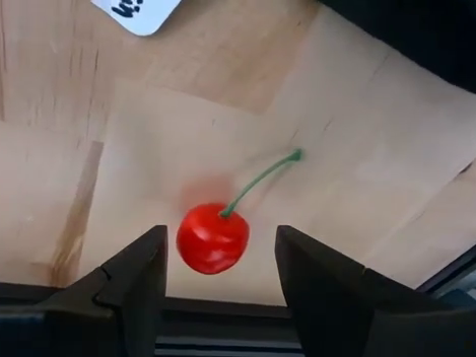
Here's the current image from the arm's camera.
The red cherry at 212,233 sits 6mm from the gripper's fingertips.
